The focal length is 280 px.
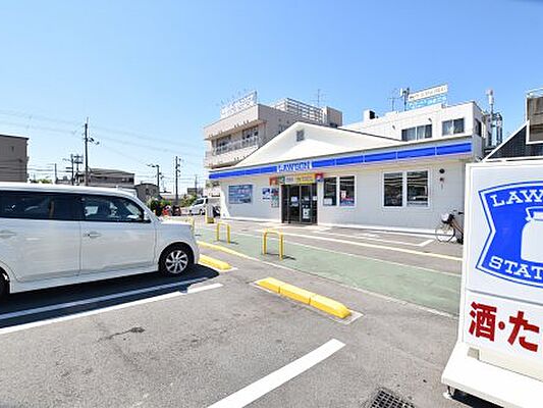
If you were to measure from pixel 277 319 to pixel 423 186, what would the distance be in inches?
375

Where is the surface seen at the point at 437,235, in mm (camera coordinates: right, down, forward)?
(6180, 1154, 10159)

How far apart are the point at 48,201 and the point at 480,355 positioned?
5913 millimetres

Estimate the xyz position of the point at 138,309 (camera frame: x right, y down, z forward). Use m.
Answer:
(-1.93, 1.53, 4.13)

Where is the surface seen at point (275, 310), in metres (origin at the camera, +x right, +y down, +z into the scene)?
(0.07, 1.56, 4.09)

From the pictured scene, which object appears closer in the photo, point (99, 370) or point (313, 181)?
point (99, 370)

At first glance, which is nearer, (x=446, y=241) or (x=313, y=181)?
(x=446, y=241)

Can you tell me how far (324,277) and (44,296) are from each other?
4.84 m

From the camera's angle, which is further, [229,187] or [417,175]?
[229,187]

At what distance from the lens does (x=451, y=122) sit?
21318 mm

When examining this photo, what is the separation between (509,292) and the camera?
7.17 feet

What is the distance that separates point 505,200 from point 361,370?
6.54ft

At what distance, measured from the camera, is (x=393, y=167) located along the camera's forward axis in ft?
38.0

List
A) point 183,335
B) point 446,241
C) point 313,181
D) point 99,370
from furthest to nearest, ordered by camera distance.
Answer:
1. point 313,181
2. point 446,241
3. point 183,335
4. point 99,370

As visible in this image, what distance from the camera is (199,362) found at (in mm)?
2835

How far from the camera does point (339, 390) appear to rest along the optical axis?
241cm

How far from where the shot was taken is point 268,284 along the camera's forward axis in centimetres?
509

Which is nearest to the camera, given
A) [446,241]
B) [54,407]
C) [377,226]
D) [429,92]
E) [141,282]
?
[54,407]

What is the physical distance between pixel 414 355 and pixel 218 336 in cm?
219

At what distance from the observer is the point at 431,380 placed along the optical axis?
8.18 feet

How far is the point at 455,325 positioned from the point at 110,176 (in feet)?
236

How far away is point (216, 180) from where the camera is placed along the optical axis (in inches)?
789

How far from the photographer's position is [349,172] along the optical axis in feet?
42.7
